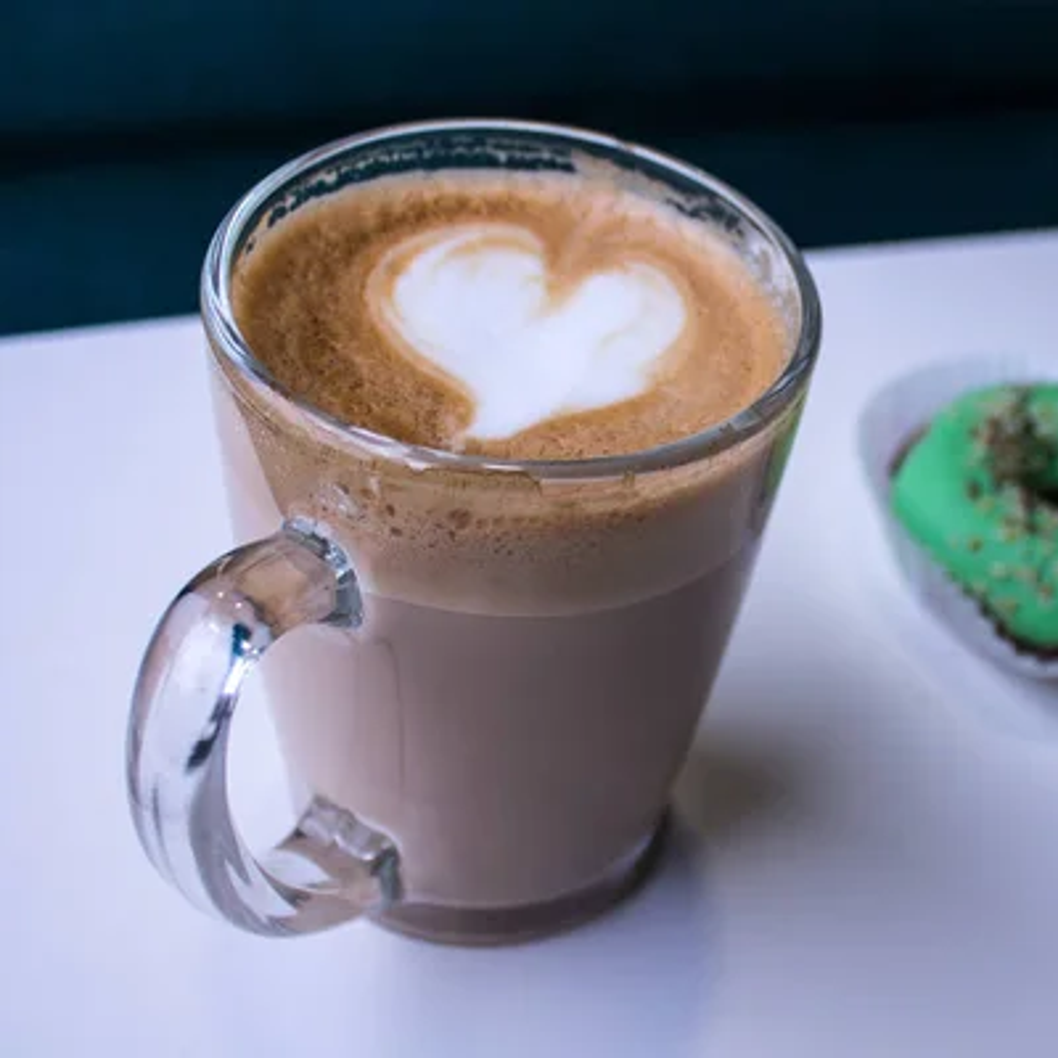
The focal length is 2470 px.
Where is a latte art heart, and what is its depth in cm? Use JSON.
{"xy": [525, 324], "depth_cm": 35.5}
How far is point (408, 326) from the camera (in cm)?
34.9
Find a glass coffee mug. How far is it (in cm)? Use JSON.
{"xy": [453, 614], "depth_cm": 32.3}
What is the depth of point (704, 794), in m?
0.400
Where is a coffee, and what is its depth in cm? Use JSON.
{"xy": [503, 559], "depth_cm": 31.8}
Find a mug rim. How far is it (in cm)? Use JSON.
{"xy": [485, 464], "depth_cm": 30.7}
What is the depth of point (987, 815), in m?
0.404
